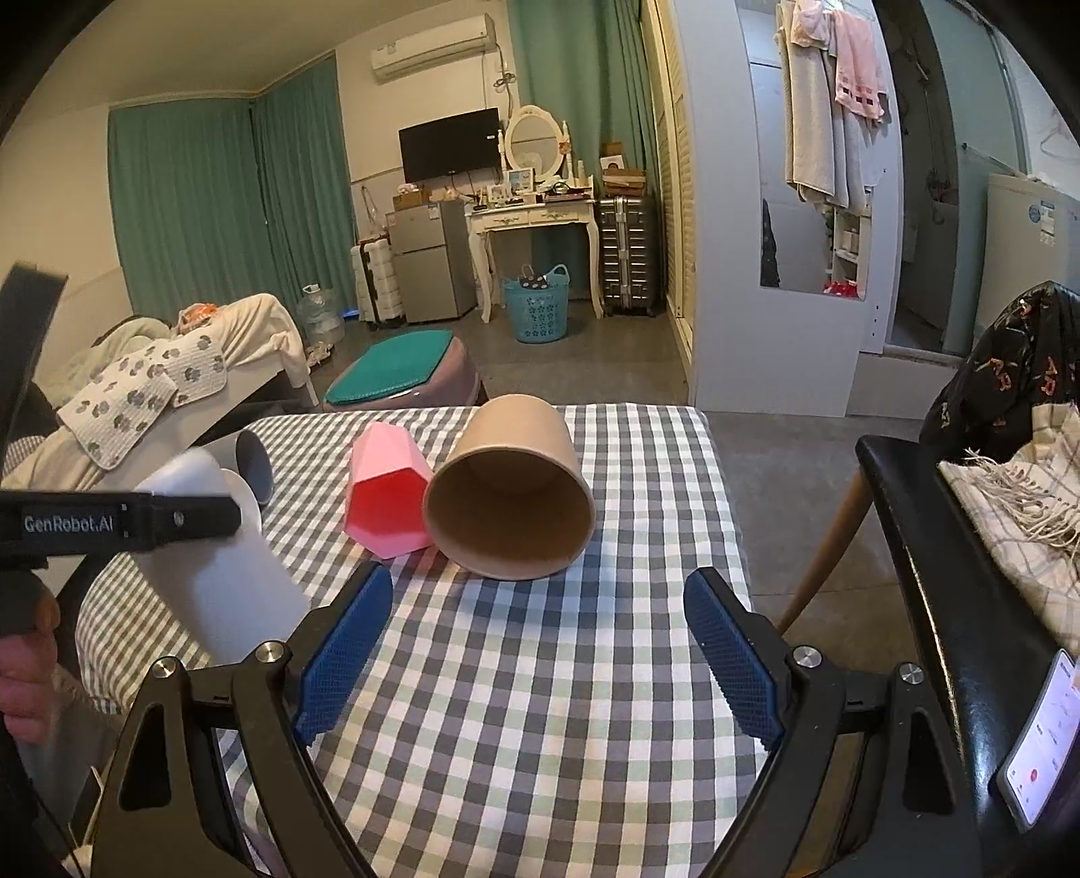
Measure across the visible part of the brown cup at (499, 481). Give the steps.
Actual size ≈ 8.5 cm
Endpoints: (452, 450), (588, 540)
Size in the image = √((588 − 452)² + (540 − 450)²) = 163 px
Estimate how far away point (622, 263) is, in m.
2.102
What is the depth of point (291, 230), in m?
2.770
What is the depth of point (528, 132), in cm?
202.5
